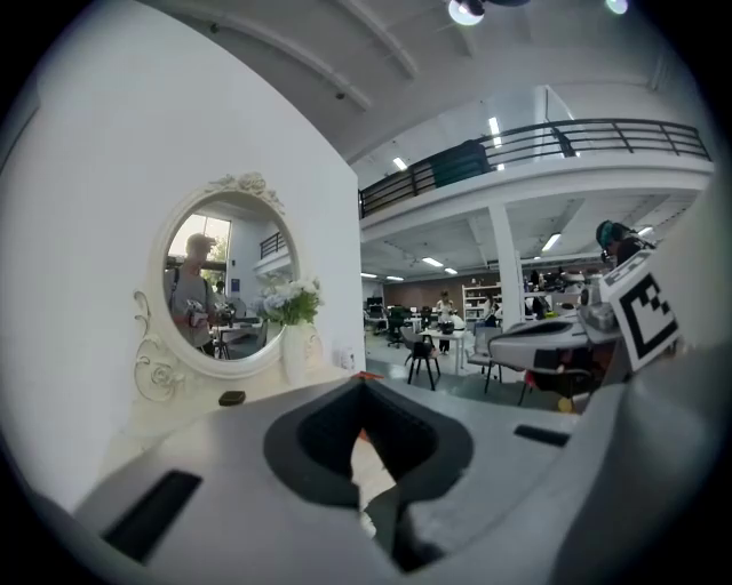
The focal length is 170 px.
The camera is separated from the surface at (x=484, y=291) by 4491mm.
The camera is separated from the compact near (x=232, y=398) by 371mm.
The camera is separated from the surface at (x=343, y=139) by 3404mm.
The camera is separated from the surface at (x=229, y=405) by 356mm.
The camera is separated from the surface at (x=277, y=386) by 512mm.
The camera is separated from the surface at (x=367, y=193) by 3491mm.
